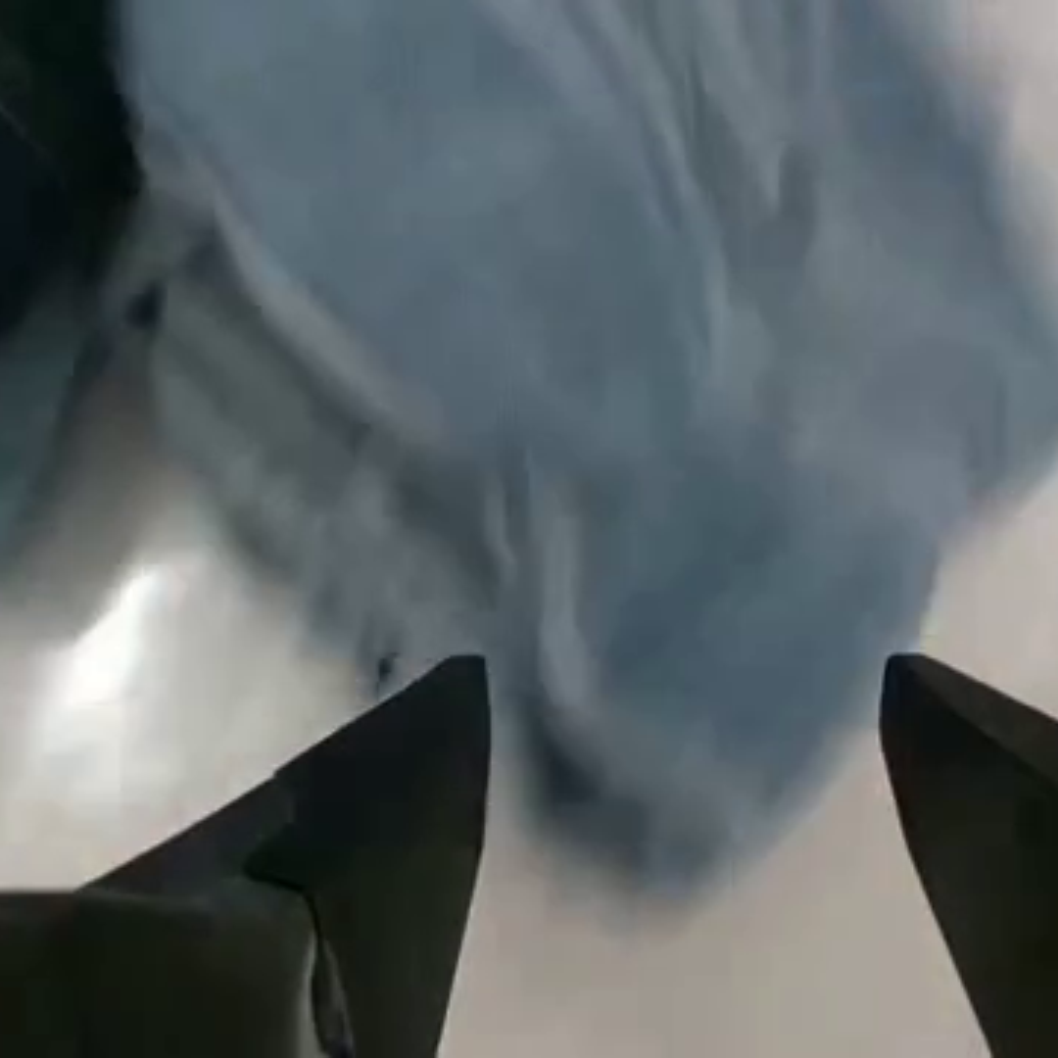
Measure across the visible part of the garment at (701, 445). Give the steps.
Real span ~ 27.0 cm
Opposite edges: (177, 445), (1056, 445)
Span in pixels = 1056 - 177 = 879 px
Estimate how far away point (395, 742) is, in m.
0.08
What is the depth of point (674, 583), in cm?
27.0
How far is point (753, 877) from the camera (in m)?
0.27
